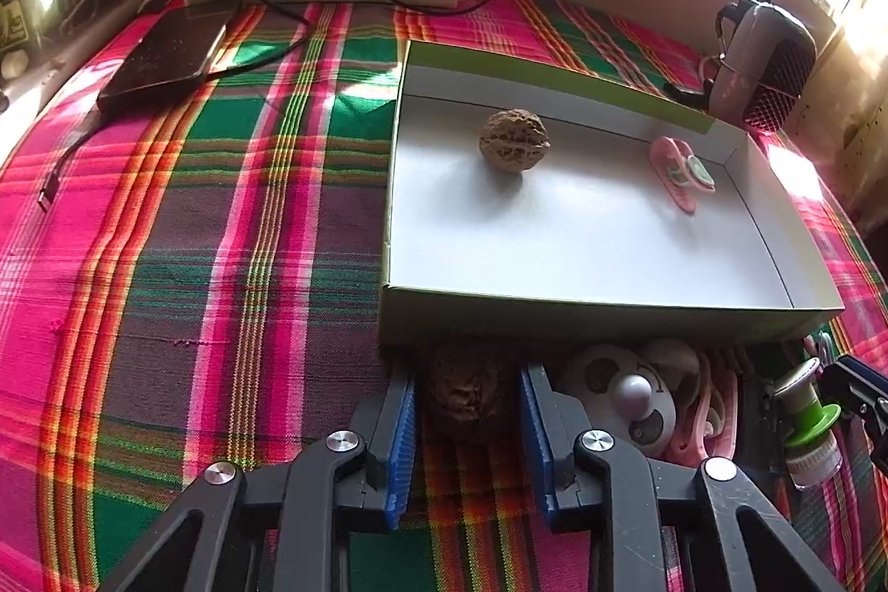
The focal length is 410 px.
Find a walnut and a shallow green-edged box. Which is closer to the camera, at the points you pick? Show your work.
Walnut: at (511, 139), depth ≈ 17.5 cm
Shallow green-edged box: at (600, 317), depth ≈ 12.1 cm
Comparison: 12.1 < 17.5
Closer to the camera: shallow green-edged box
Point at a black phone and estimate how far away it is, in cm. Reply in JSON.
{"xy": [166, 62], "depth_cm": 18.0}
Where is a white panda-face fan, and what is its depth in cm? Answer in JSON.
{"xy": [625, 399], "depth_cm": 11.3}
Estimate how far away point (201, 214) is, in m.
0.144
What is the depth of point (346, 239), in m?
0.154
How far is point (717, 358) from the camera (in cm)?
15.7
